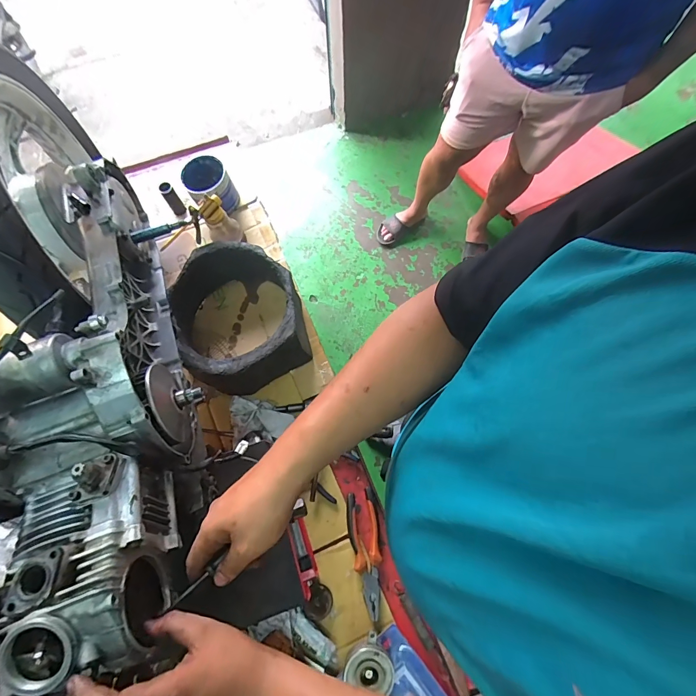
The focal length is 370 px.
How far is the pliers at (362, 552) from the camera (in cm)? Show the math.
Opposite edges: (354, 493), (373, 630)
Actual size across the line of sight ≈ 24.0 cm
Size in pixels = √((373 − 354)² + (630 − 493)²) = 138 px
Depth = focal length × actual size ÷ size in pixels = 370 × 24.0 ÷ 138 = 64.3 cm
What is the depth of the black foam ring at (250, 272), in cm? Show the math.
Opposite edges: (239, 243), (239, 396)
Actual size across the line of sight ≈ 29.9 cm
Size in pixels = 396 − 243 = 153 px
Depth = focal length × actual size ÷ size in pixels = 370 × 29.9 ÷ 153 = 72.3 cm
